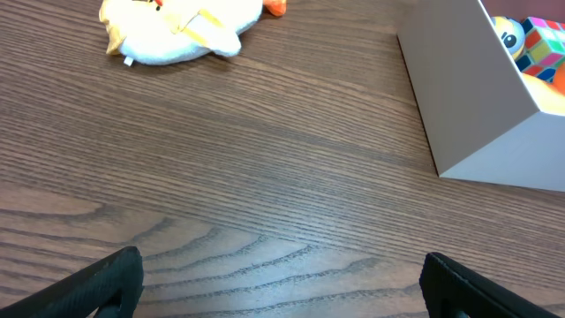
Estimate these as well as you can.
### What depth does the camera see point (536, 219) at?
around 9.6in

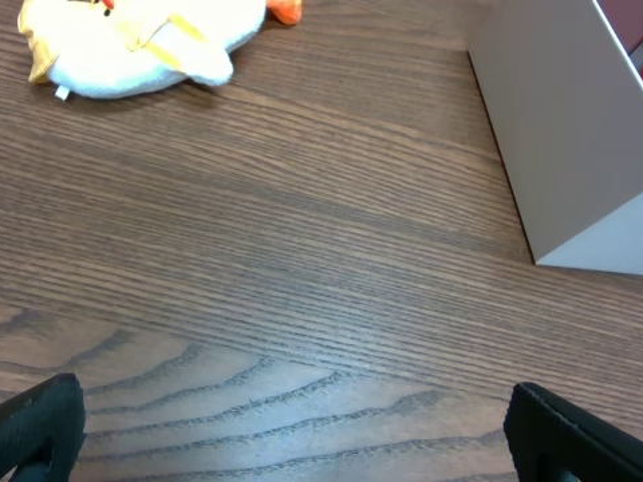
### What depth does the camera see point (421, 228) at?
around 9.6in

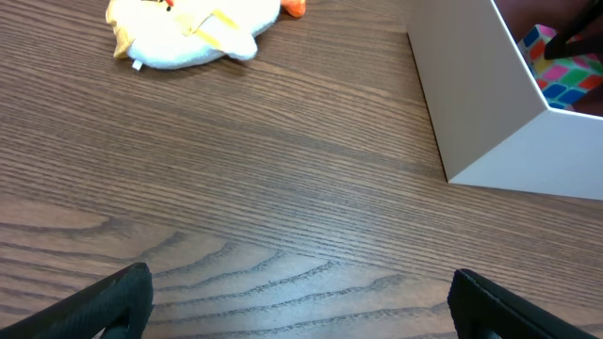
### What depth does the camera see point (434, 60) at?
around 10.6in

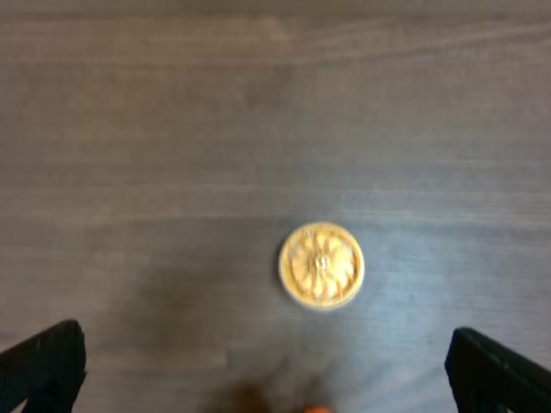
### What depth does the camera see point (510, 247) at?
around 9.7in

